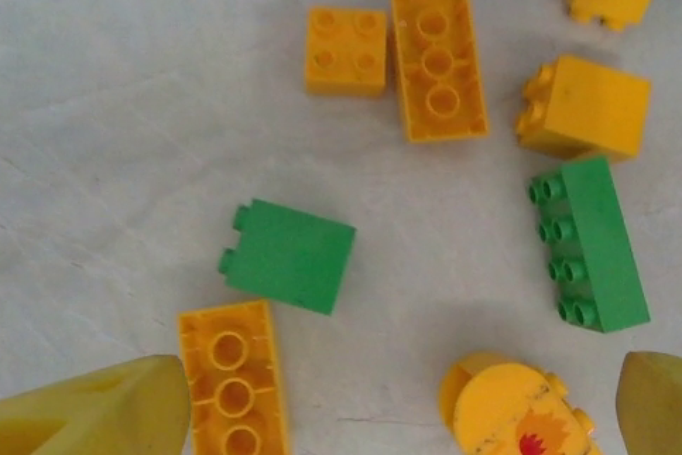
Moving your eyes upward from the bottom of the picture, which do you hit first: the yellow-orange brick at (x=585, y=109) or the rounded yellow lego at (x=510, y=418)? The rounded yellow lego.
To get the green lego at (x=582, y=229) out of the picture by the longest sideways route, do I slide it right or left? Left.
After exchanging the two side halves of this picture, would the right half contain the yellow-orange brick at (x=585, y=109)? No.
To centre the rounded yellow lego at (x=510, y=418), which direction would be counterproductive to pan, left or right? Left.
Pushing the yellow-orange brick at (x=585, y=109) leftward: does that bring it nearer the image centre? Yes.
If this photo were rotated 180 degrees, which would then sit nearer the bottom edge, the yellow-orange brick at (x=585, y=109) or the green lego at (x=582, y=229)? The yellow-orange brick.
